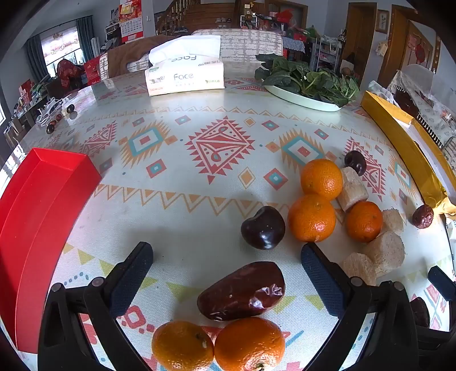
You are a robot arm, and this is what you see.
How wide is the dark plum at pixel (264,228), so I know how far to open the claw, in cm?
Roughly 2.7 centimeters.
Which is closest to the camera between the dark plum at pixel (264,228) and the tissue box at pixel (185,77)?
That's the dark plum.
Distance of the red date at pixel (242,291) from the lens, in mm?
That's 74 millimeters.
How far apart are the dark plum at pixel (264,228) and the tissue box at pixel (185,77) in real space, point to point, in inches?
Approximately 10.8 inches.
